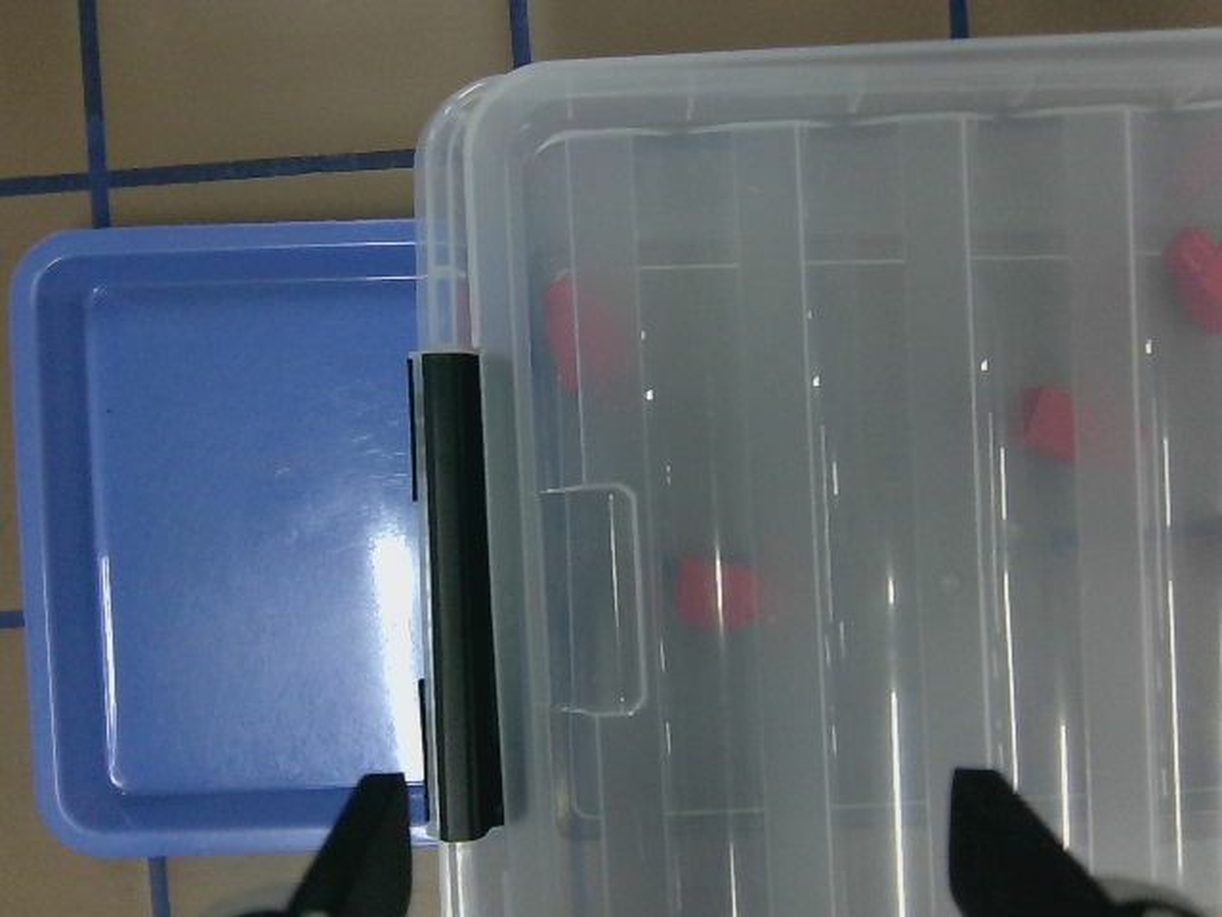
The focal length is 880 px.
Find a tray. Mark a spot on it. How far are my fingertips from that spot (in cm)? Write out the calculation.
Where the fingertips would meet: pixel (684, 779), depth: about 16.0 cm
Tray: pixel (230, 556), depth: about 48.6 cm
Forward = object depth - fingertip depth = 48.6 - 16.0 = 32.6 cm
Right of the fingertips: about -22.6 cm
Down from the fingertips: about -0.4 cm
Straight-line distance = sqrt(forward^2 + right^2 + down^2) = sqrt(32.6^2 + (-22.6)^2 + (-0.4)^2) = 39.7 cm
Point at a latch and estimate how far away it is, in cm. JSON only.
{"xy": [459, 593], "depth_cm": 31.7}
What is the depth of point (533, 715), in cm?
32.4
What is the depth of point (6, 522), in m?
0.486
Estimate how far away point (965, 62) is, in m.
0.295
